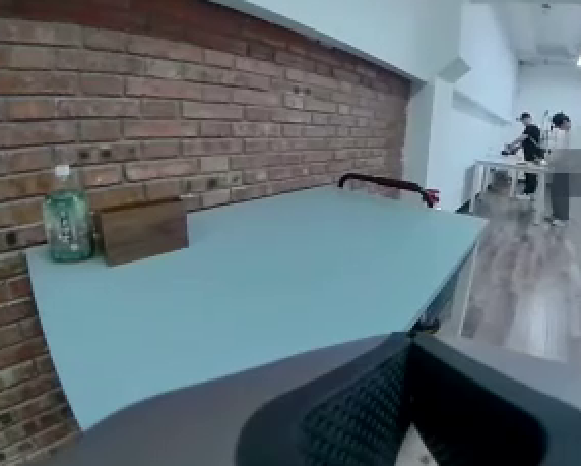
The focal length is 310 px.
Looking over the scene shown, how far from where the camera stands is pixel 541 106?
3919 mm

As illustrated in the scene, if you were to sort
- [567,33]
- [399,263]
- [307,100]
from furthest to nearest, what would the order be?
[567,33]
[307,100]
[399,263]

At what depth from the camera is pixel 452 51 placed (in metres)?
1.572

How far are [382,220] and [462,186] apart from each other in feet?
9.068

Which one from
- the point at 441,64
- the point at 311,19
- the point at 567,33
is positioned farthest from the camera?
the point at 567,33

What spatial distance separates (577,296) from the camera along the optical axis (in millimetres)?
1492

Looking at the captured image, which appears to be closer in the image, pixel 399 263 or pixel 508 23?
pixel 399 263

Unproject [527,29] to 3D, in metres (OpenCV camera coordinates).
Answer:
(3.400, -3.124, 3.031)

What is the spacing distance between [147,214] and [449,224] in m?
0.867

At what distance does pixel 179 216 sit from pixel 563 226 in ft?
13.192

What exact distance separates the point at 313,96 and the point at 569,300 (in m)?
2.058

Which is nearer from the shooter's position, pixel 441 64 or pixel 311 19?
pixel 311 19

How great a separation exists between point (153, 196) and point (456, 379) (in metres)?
0.986

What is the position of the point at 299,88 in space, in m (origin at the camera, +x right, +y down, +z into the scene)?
(0.012, -0.591, 1.207)

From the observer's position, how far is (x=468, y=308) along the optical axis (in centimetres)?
161.3

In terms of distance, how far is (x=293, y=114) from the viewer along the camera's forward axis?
48.43 inches

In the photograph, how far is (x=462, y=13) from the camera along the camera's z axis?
1.452 m

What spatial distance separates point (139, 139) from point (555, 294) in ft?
7.920

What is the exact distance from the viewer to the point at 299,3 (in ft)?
2.974

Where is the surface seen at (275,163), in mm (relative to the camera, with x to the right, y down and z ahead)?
(-67, -271, 1235)

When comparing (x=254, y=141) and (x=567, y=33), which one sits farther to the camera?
(x=567, y=33)

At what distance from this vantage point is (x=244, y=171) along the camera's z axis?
114.9 cm

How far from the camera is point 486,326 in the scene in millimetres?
1436
